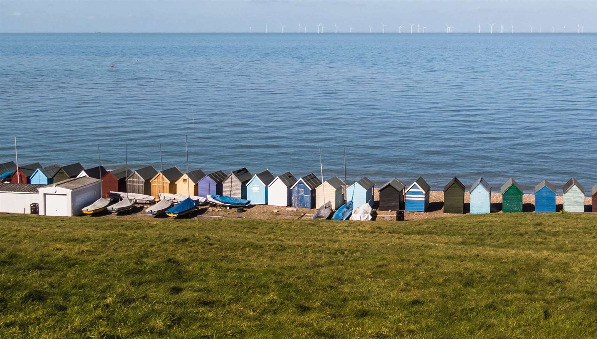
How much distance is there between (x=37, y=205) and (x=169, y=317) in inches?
1057

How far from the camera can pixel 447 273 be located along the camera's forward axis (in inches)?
807

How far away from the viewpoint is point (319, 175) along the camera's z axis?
55375 millimetres

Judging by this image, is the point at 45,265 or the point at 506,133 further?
the point at 506,133

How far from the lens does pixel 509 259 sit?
22.6 metres

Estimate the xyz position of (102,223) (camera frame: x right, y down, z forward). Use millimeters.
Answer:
(-10631, 2912, 31609)

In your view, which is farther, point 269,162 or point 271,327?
point 269,162

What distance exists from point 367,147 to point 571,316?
171ft

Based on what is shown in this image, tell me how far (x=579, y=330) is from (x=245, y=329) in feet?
29.1

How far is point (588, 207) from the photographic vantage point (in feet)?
130

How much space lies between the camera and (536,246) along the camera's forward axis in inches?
1027

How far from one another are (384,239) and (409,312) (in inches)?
423

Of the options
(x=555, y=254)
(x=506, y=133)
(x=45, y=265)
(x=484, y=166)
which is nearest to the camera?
(x=45, y=265)

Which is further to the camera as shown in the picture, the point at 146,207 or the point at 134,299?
the point at 146,207

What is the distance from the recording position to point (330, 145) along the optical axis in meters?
69.4

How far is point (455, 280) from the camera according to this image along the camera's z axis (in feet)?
65.0

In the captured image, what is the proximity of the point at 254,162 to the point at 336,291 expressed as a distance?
142ft

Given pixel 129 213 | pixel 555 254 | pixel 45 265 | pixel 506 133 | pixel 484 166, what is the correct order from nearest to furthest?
1. pixel 45 265
2. pixel 555 254
3. pixel 129 213
4. pixel 484 166
5. pixel 506 133

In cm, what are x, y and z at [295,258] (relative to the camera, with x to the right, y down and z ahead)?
(-10, 338, 2216)

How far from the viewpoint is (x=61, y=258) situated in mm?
19422

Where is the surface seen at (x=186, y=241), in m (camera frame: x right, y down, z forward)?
(-4.59, 2.94, 23.75)

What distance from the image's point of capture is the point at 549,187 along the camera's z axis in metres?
38.6

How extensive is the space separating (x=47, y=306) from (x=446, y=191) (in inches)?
1155
